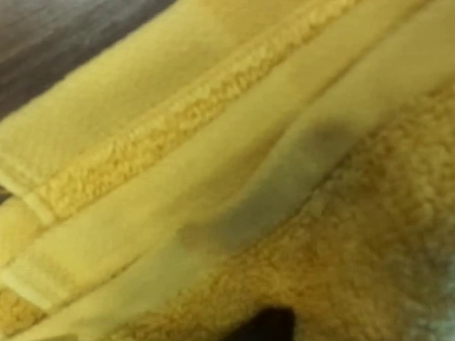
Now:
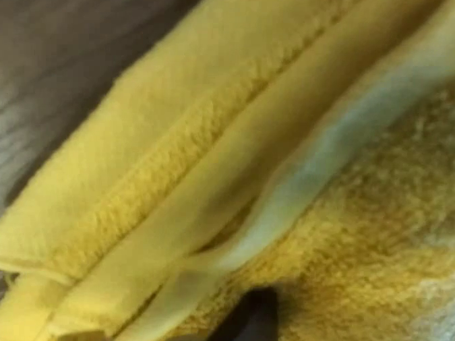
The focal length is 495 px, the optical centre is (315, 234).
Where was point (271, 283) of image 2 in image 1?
moved
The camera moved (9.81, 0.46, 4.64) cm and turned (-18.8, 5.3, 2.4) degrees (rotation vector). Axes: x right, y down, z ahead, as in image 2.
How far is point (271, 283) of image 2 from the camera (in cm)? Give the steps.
Same point in image 1: it moved, so can't triangulate
Estimated depth ≈ 14.3 cm
